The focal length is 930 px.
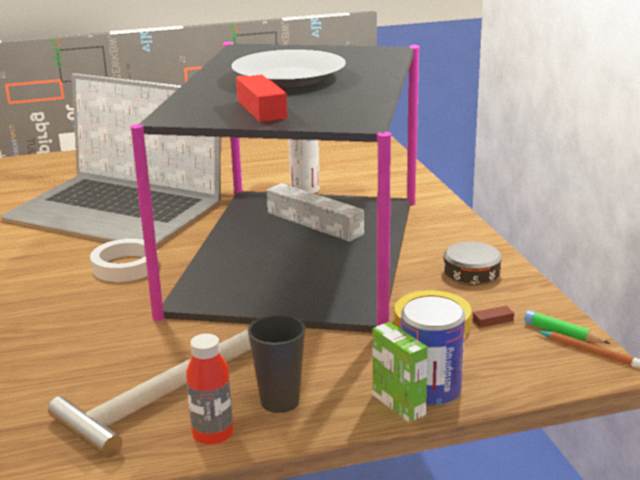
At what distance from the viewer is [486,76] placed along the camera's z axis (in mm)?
2112

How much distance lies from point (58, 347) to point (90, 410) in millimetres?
198

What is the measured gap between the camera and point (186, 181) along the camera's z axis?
1667 millimetres

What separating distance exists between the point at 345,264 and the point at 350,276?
0.040m

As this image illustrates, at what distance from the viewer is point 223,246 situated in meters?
1.473

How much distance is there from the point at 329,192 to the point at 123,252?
0.414 m

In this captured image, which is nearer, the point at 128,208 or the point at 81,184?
the point at 128,208

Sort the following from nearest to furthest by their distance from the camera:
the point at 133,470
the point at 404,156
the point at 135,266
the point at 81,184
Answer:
1. the point at 133,470
2. the point at 135,266
3. the point at 81,184
4. the point at 404,156

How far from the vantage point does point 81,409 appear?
1.058m

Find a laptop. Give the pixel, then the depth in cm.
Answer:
(112, 174), 173.6 cm

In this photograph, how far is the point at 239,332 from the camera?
1.252 meters

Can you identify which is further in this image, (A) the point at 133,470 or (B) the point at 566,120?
(B) the point at 566,120

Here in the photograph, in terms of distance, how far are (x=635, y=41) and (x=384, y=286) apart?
2.220 ft

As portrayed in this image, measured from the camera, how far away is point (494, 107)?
2093mm

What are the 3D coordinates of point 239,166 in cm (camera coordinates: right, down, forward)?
(-14.4, -13.2, 166.1)

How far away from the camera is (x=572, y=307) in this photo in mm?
1293

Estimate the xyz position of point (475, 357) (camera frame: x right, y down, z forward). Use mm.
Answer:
(198, 150, 1182)

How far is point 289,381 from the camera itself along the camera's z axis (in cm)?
106.3
